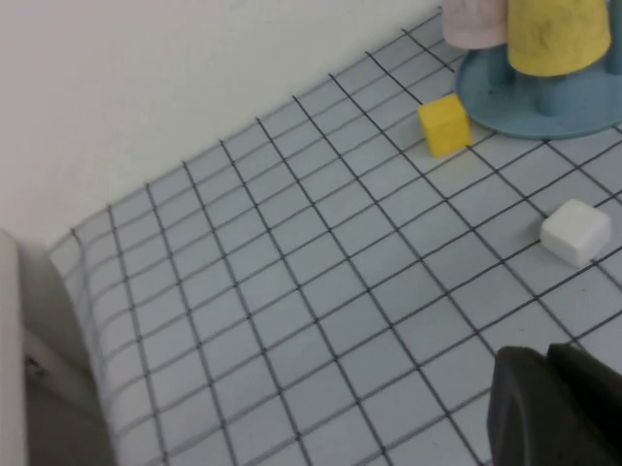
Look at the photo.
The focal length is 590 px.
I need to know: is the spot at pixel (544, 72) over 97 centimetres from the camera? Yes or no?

no

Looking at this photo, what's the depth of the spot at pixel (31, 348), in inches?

27.1

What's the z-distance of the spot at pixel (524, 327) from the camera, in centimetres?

43.5

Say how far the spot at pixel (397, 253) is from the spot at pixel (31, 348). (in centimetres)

44.7

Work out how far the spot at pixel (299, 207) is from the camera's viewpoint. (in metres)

0.599

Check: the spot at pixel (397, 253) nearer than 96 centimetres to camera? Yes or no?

yes

